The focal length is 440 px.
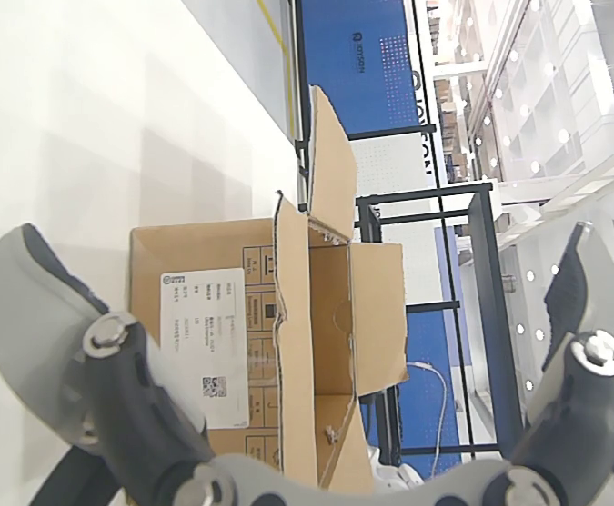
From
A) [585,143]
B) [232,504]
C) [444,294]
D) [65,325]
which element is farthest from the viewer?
[585,143]

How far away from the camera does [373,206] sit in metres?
1.27

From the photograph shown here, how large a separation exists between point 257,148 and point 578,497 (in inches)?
29.07

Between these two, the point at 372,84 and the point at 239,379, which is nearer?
the point at 239,379

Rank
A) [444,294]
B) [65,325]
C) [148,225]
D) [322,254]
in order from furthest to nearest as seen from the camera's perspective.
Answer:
[444,294]
[322,254]
[148,225]
[65,325]

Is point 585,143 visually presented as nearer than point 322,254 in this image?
No

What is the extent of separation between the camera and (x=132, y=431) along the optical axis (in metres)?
0.07

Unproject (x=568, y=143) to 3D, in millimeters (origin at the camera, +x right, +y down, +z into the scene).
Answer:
(3253, -1345, 4967)

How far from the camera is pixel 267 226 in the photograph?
0.38 meters

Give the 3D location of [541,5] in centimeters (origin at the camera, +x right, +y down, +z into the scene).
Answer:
(277.3, -293.5, 457.5)

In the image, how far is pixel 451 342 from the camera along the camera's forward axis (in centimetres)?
350.7

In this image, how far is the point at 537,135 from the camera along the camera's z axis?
5.28 m

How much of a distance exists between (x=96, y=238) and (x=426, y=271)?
3136 mm

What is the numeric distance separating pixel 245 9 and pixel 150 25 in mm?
2500

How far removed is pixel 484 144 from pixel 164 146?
18.747 feet

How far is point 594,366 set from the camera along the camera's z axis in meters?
0.07

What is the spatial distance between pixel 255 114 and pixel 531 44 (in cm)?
559.9

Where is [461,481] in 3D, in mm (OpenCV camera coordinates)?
(22, 33, 63)

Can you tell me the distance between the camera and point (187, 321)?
0.39m

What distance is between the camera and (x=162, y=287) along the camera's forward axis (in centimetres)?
39.3

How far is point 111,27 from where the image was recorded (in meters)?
0.38

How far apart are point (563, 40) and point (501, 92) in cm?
95.1

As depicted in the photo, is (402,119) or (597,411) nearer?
(597,411)
